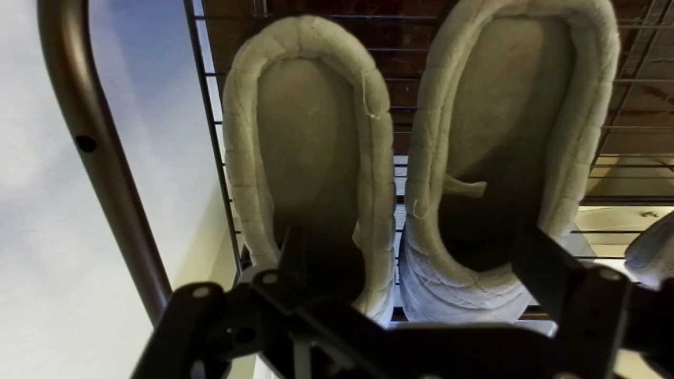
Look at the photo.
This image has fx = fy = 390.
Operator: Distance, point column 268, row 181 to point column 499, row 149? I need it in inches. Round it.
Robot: 5 inches
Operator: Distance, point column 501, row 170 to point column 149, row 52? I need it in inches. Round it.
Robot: 31 inches
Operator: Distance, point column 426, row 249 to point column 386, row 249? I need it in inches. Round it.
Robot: 1 inch
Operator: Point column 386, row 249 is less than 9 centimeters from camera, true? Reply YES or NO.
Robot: NO
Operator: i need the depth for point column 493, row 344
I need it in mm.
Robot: 90 millimeters
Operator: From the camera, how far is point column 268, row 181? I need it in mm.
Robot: 226 millimeters
